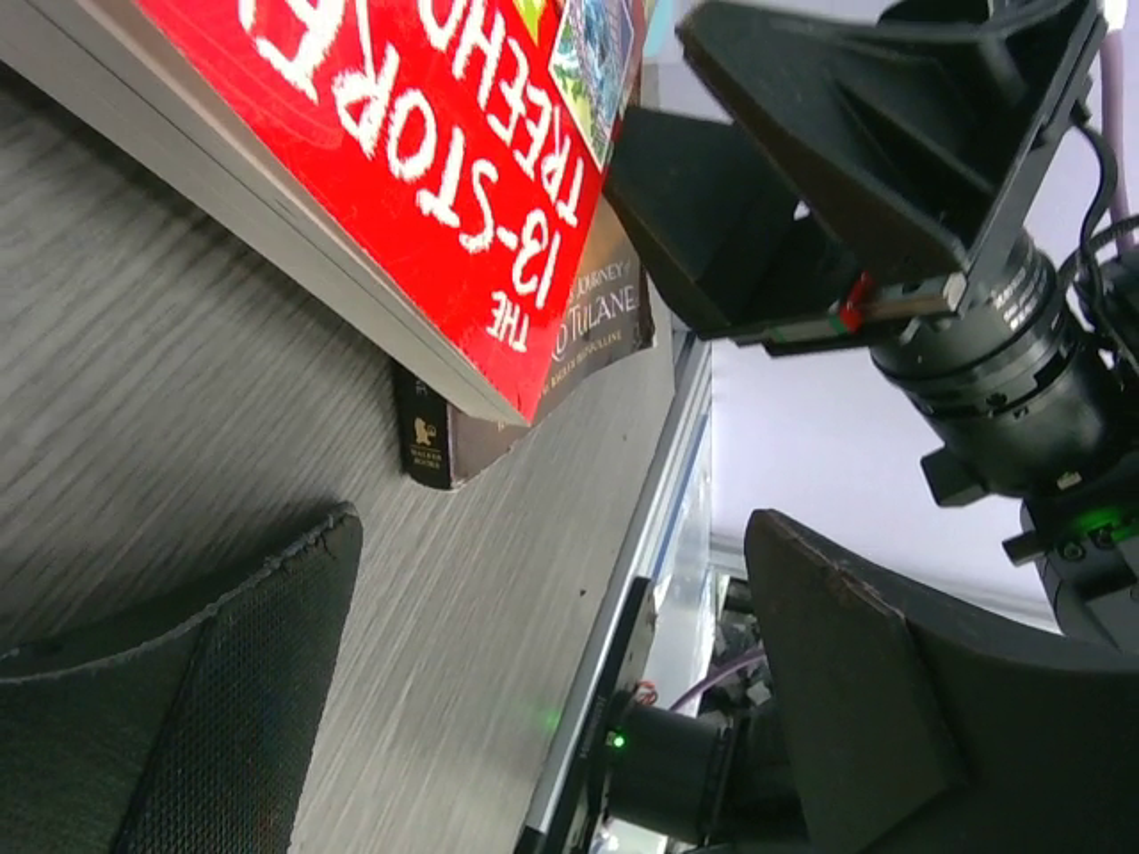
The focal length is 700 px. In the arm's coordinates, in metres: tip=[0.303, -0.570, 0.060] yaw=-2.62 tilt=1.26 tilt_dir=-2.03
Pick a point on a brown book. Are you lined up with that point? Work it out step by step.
Brown book: at (449, 445)
Going straight down, the gripper lands at: (389, 488)
Offset right in the picture ≈ 0.005 m
Offset up in the picture ≈ 0.011 m
Picture right, in the arm's axes = (cos(yaw), sin(yaw)) = (cos(-2.62), sin(-2.62)) = (-0.867, -0.498)
Picture up, in the arm's axes = (-sin(yaw), cos(yaw)) = (0.498, -0.867)
Move = offset right · picture right + offset up · picture up = 0.005 · (-0.867, -0.498) + 0.011 · (0.498, -0.867) = (0.001, -0.012) m
Goal = tip + move = (0.303, -0.570) + (0.001, -0.012) = (0.304, -0.582) m
Length of the move = √(0.001² + (-0.012)²) = 0.012 m
Lined up (within 0.02 m)? 0.012 < 0.02, so yes
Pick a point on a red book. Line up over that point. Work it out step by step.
Red book: at (449, 125)
Going straight down, the gripper lands at: (389, 488)
Offset right in the picture ≈ -0.027 m (as if seen from straight overhead; perspective puts the point's pixel right of the landing spot)
Offset up in the picture ≈ 0.075 m
Picture right, in the arm's axes = (cos(yaw), sin(yaw)) = (cos(-2.62), sin(-2.62)) = (-0.867, -0.498)
Picture up, in the arm's axes = (-sin(yaw), cos(yaw)) = (0.498, -0.867)
Move = offset right · picture right + offset up · picture up = -0.027 · (-0.867, -0.498) + 0.075 · (0.498, -0.867) = (0.061, -0.052) m
Goal = tip + move = (0.303, -0.570) + (0.061, -0.052) = (0.364, -0.622) m
Length of the move = √(0.061² + (-0.052)²) = 0.080 m
Lined up before moving (within 0.02 m)? 0.080 ≥ 0.02, so no
